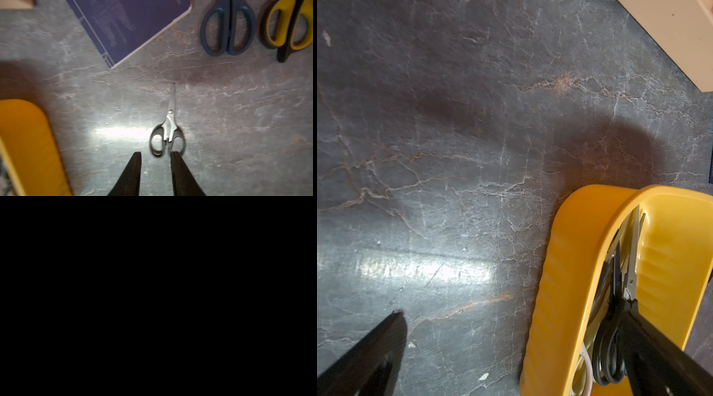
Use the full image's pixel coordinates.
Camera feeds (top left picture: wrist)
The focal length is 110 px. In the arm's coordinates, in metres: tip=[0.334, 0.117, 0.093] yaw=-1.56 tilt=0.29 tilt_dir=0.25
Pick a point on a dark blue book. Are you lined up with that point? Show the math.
Dark blue book: at (128, 25)
Spot straight below the gripper: (158, 120)
Gap right in the picture ≈ -0.042 m
Gap up in the picture ≈ 0.125 m
Picture right, in the arm's axes = (cos(yaw), sin(yaw)) = (cos(-1.56), sin(-1.56)) = (0.011, -1.000)
Picture up, in the arm's axes = (-sin(yaw), cos(yaw)) = (1.000, 0.011)
Move = gap right × picture right + gap up × picture up = -0.042 × (0.011, -1.000) + 0.125 × (1.000, 0.011) = (0.125, 0.043) m
Goal = tip + move = (0.334, 0.117) + (0.125, 0.043) = (0.459, 0.160) m
Length of the move = √(0.125² + 0.043²) = 0.132 m
Lined up (within 0.02 m)? 0.132 ≥ 0.02, so no
